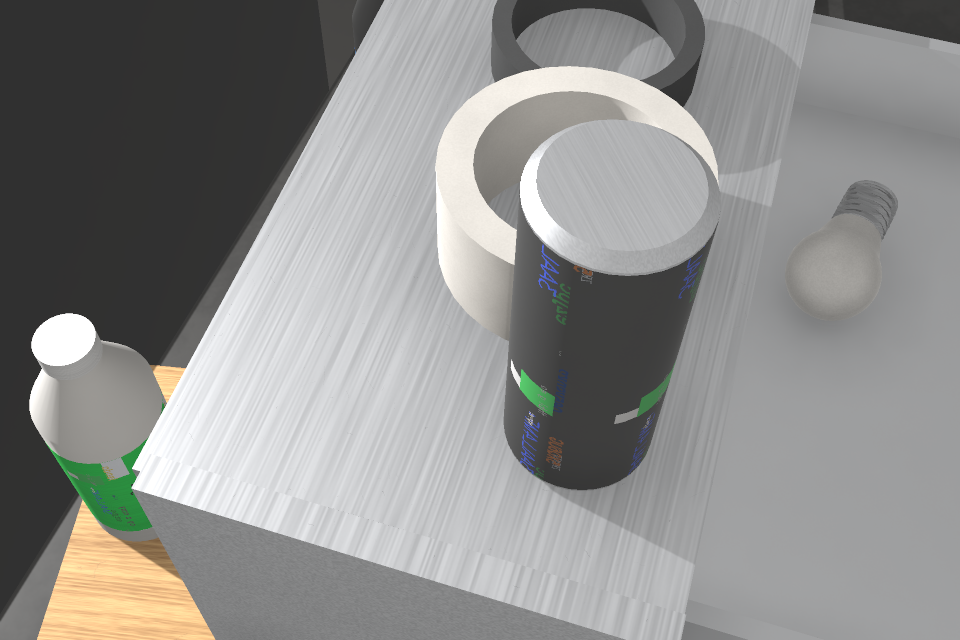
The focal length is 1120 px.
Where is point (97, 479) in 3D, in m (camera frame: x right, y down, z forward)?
(-0.202, 0.084, 0.590)

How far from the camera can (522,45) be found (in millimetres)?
514

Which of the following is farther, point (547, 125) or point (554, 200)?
point (547, 125)

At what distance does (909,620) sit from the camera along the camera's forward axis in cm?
44.9

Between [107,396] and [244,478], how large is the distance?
195mm

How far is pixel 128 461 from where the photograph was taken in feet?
1.915

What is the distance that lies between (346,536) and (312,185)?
6.20 inches

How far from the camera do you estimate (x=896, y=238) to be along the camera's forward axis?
0.558 metres

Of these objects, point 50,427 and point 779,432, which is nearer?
point 779,432

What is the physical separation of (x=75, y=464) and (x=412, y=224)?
0.811 ft

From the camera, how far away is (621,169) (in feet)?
0.965

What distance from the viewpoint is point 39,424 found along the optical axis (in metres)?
0.564

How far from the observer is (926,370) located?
1.690 feet

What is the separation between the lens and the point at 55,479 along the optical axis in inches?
49.89

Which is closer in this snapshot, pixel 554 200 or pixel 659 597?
pixel 554 200

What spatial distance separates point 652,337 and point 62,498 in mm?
1139

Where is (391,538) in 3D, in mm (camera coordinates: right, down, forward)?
(-30, 74, 378)
